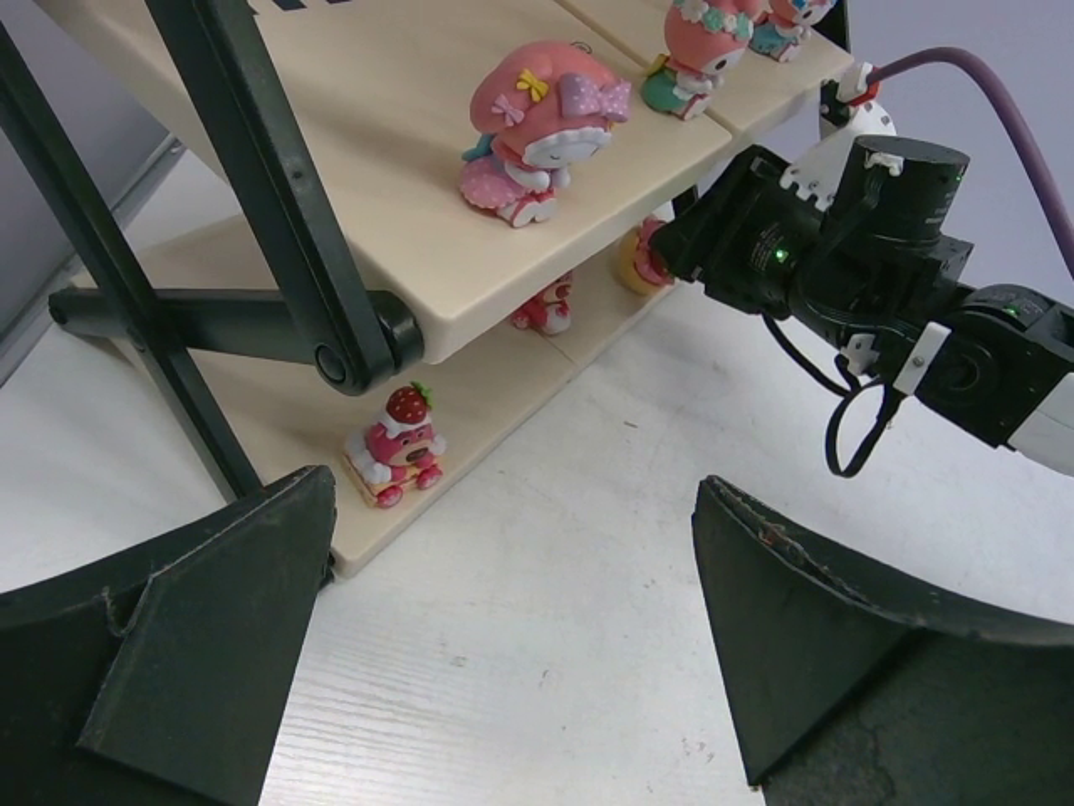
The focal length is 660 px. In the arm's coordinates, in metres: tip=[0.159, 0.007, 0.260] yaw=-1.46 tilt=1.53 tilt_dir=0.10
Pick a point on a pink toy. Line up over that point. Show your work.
Pink toy: at (546, 109)
Where the gripper would land: (351, 711)
Gap right in the image ≈ -0.007 m, ignoring height (the point only appears right of the landing spot because of the viewpoint)
Gap up in the image ≈ 0.094 m
Image right, in the arm's axes = (cos(yaw), sin(yaw)) = (cos(-1.46), sin(-1.46)) = (0.111, -0.994)
Image up, in the arm's axes = (-sin(yaw), cos(yaw)) = (0.994, 0.111)
Move = gap right · image right + gap up · image up = -0.007 · (0.111, -0.994) + 0.094 · (0.994, 0.111) = (0.093, 0.017) m
Target = tip + move = (0.159, 0.007) + (0.093, 0.017) = (0.252, 0.024) m
Distance to move = √(0.093² + 0.017²) = 0.095 m
Already lined up (within 0.02 m)? 0.095 ≥ 0.02, so no
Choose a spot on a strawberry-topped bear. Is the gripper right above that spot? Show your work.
Strawberry-topped bear: at (393, 457)
Where the gripper would land: (351, 711)
Gap right in the image ≈ -0.007 m, ignoring height (the point only appears right of the landing spot because of the viewpoint)
Gap up in the image ≈ 0.114 m
Image right, in the arm's axes = (cos(yaw), sin(yaw)) = (cos(-1.46), sin(-1.46)) = (0.111, -0.994)
Image up, in the arm's axes = (-sin(yaw), cos(yaw)) = (0.994, 0.111)
Move = gap right · image right + gap up · image up = -0.007 · (0.111, -0.994) + 0.114 · (0.994, 0.111) = (0.113, 0.020) m
Target = tip + move = (0.159, 0.007) + (0.113, 0.020) = (0.272, 0.027) m
Distance to move = √(0.113² + 0.020²) = 0.115 m
Lined up (within 0.02 m)? 0.115 ≥ 0.02, so no
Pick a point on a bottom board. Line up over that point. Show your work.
Bottom board: at (292, 423)
Where the gripper would land: (351, 711)
Gap right in the image ≈ -0.064 m
Gap up in the image ≈ 0.144 m
Image right, in the arm's axes = (cos(yaw), sin(yaw)) = (cos(-1.46), sin(-1.46)) = (0.111, -0.994)
Image up, in the arm's axes = (-sin(yaw), cos(yaw)) = (0.994, 0.111)
Move = gap right · image right + gap up · image up = -0.064 · (0.111, -0.994) + 0.144 · (0.994, 0.111) = (0.136, 0.080) m
Target = tip + move = (0.159, 0.007) + (0.136, 0.080) = (0.295, 0.087) m
Distance to move = √(0.136² + 0.080²) = 0.158 m
Already lined up (within 0.02 m)? 0.158 ≥ 0.02, so no
